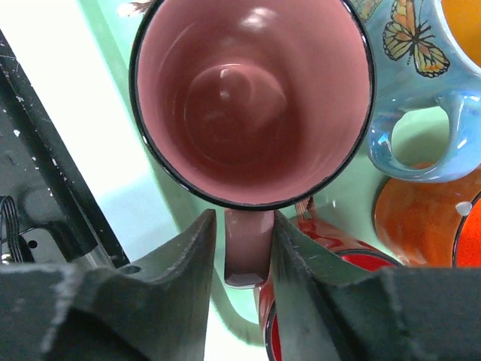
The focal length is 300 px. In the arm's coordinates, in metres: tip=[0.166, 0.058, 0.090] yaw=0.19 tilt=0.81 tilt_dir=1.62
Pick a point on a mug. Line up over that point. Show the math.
Mug: at (249, 113)
Spot straight below the gripper: (241, 215)
Error right in the image ~ 0.006 m
Error up in the image ~ 0.053 m
Image right, in the arm's axes = (cos(yaw), sin(yaw)) = (cos(0.19), sin(0.19)) = (0.982, 0.189)
Image up, in the arm's axes = (-sin(yaw), cos(yaw)) = (-0.189, 0.982)
Move = error right * image right + error up * image up = 0.006 * (0.982, 0.189) + 0.053 * (-0.189, 0.982) = (-0.004, 0.053) m
New position = tip + move = (0.166, 0.058) + (-0.004, 0.053) = (0.162, 0.111) m
Length of the move = sqrt((-0.004)**2 + 0.053**2) = 0.053 m
Already lined up (within 0.02 m)? 0.053 >= 0.02, so no
